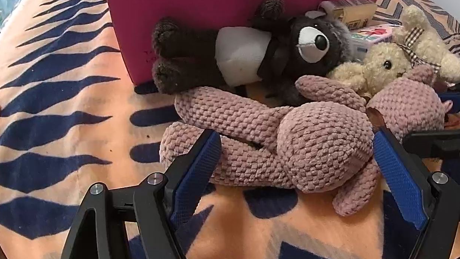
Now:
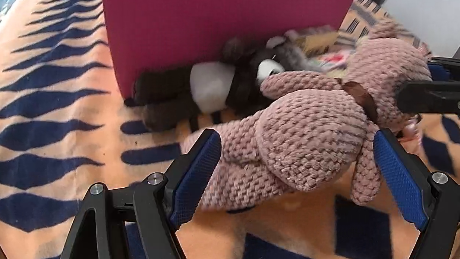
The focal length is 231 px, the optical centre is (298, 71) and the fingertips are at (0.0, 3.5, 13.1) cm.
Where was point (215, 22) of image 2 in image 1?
out of view
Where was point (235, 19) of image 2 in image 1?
out of view
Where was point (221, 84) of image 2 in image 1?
[252, 52]
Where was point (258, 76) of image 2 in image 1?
[299, 42]
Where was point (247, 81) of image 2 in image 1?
[285, 48]
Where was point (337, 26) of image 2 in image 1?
out of view
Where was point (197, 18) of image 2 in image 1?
out of view
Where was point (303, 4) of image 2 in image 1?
out of view
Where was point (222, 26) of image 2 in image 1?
out of view
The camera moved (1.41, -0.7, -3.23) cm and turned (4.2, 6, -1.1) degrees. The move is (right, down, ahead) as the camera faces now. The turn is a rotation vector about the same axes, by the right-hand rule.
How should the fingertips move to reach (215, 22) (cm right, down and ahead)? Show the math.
In image 1: out of view, so can't triangulate
Depth ≈ 19.1 cm
Right of the camera ≈ -7.3 cm
Down from the camera ≈ -4.2 cm
From the fingertips = (right, down, depth) - fingertips = (-7.3, -4.2, 19.1) - (0.0, 3.5, 13.1) = (-7.3, -7.7, 6.0) cm
Between the fingers? no
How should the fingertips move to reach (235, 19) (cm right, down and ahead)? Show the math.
In image 1: out of view, so can't triangulate
Depth ≈ 20.3 cm
Right of the camera ≈ -5.8 cm
Down from the camera ≈ -4.7 cm
From the fingertips = (right, down, depth) - fingertips = (-5.8, -4.7, 20.3) - (0.0, 3.5, 13.1) = (-5.8, -8.2, 7.2) cm
Between the fingers? no
